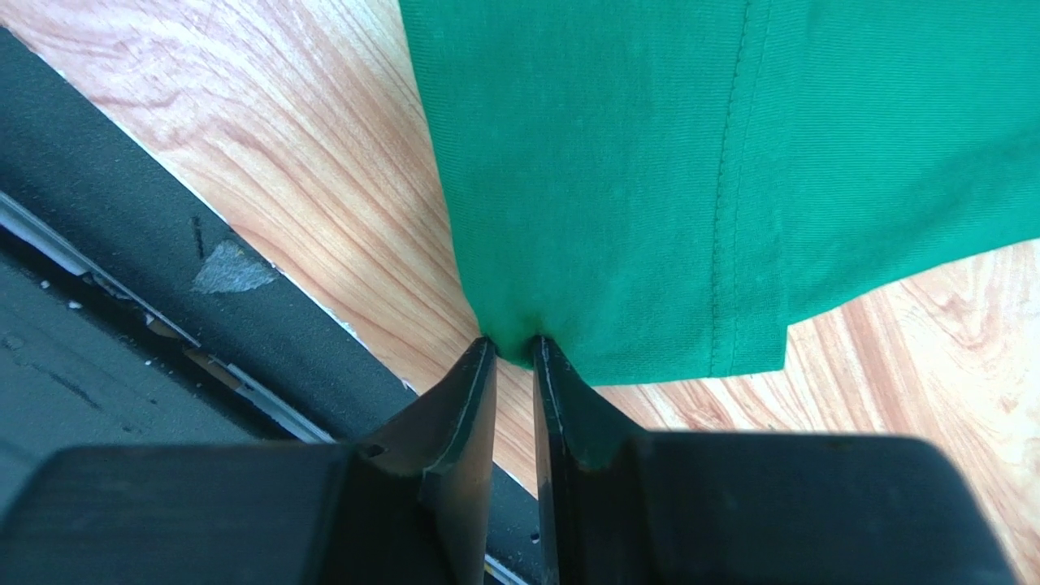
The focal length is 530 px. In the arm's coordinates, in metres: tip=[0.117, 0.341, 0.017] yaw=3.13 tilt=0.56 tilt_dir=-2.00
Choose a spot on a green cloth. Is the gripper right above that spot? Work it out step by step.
Green cloth: at (720, 159)
Spot straight below the gripper: (511, 350)
Offset right in the image ≈ 0.060 m
Offset up in the image ≈ 0.051 m
Image right, in the arm's axes = (cos(yaw), sin(yaw)) = (cos(3.13), sin(3.13)) = (-1.000, 0.012)
Image up, in the arm's axes = (-sin(yaw), cos(yaw)) = (-0.012, -1.000)
Move = offset right × image right + offset up × image up = 0.060 × (-1.000, 0.012) + 0.051 × (-0.012, -1.000) = (-0.061, -0.050) m
Goal = tip + move = (0.117, 0.341) + (-0.061, -0.050) = (0.056, 0.291) m
Length of the move = √((-0.061)² + (-0.050)²) = 0.079 m
Lined up (within 0.02 m)? 0.079 ≥ 0.02, so no
